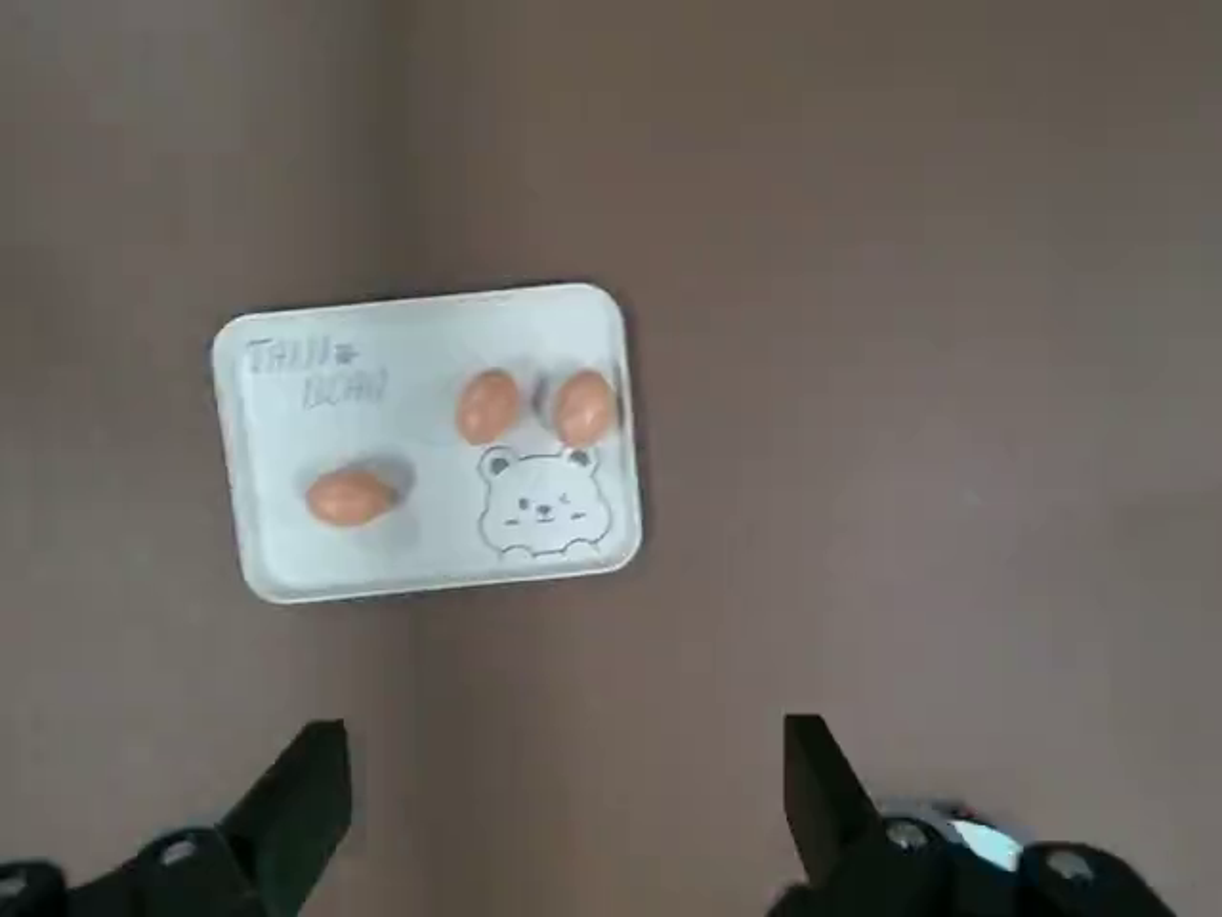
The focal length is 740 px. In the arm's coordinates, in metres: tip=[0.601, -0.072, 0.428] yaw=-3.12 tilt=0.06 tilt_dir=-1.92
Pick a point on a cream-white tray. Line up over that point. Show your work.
Cream-white tray: pixel (411, 554)
Where the gripper would land: (594, 497)
Gap right in the image ≈ -0.143 m
Gap up in the image ≈ -0.044 m
Image right, in the arm's axes = (cos(yaw), sin(yaw)) = (cos(-3.12), sin(-3.12)) = (-1.000, -0.022)
Image up, in the arm's axes = (-sin(yaw), cos(yaw)) = (0.022, -1.000)
Move = gap right * image right + gap up * image up = -0.143 * (-1.000, -0.022) + (-0.044) * (0.022, -1.000) = (0.142, 0.047) m
Goal = tip + move = (0.601, -0.072) + (0.142, 0.047) = (0.743, -0.025) m
Length of the move = sqrt(0.142^2 + 0.047^2) = 0.150 m
Lined up to begin with (within 0.02 m)? 0.150 >= 0.02, so no
